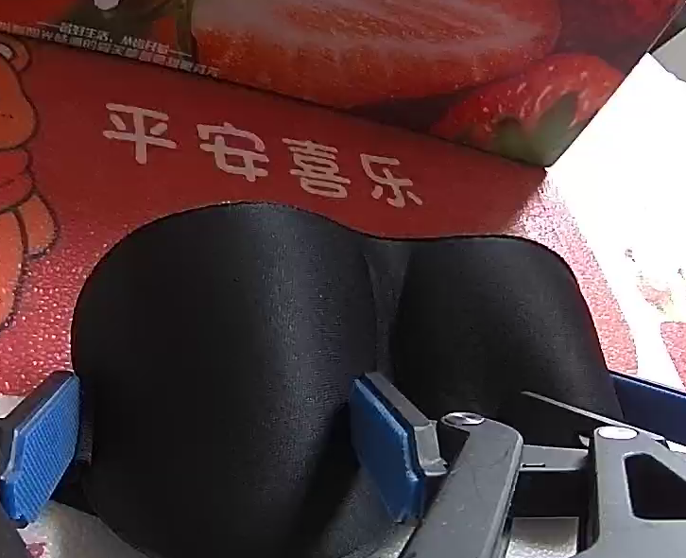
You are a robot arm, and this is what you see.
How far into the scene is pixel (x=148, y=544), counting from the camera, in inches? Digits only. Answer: 5.4
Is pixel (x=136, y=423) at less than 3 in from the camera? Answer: no
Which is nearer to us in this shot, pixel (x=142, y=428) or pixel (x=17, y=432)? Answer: pixel (x=17, y=432)
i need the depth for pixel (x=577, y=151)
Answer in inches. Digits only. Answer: 16.2
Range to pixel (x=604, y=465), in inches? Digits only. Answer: 3.7
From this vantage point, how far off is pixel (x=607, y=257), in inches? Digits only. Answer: 13.8
